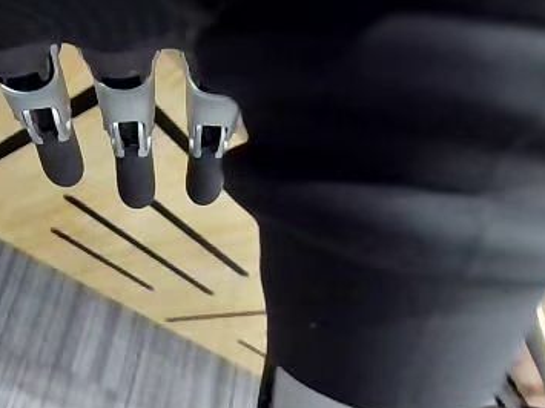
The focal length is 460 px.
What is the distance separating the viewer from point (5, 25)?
0.276 ft

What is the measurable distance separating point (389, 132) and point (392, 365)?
3.4cm

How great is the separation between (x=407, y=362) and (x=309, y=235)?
1.00 inches

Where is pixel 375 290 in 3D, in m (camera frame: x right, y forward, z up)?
(0.014, 0.063, -0.012)

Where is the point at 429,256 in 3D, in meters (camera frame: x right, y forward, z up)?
(0.019, 0.059, -0.007)

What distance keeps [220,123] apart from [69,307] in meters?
0.758

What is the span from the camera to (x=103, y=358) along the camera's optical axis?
2.664ft

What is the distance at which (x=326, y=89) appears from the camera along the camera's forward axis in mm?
58

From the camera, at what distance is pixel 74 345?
2.540 ft

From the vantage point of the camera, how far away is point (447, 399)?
0.071 m

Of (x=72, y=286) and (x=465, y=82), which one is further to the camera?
(x=72, y=286)

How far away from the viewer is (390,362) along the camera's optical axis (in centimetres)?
6.9

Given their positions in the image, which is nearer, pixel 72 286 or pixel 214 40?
pixel 214 40

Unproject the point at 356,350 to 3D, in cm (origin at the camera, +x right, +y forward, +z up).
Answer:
(1.3, 6.9, -2.2)

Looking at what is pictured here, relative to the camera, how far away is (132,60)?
0.117 meters

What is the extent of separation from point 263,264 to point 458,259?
0.100ft

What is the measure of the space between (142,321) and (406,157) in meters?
0.914

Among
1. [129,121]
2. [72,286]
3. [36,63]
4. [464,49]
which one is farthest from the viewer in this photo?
[72,286]

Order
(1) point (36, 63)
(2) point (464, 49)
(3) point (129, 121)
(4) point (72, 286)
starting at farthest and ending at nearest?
(4) point (72, 286), (3) point (129, 121), (1) point (36, 63), (2) point (464, 49)

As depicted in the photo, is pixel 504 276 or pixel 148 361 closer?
pixel 504 276

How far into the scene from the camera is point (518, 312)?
0.222 feet

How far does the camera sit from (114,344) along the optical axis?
83.6cm

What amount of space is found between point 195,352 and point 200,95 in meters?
0.929
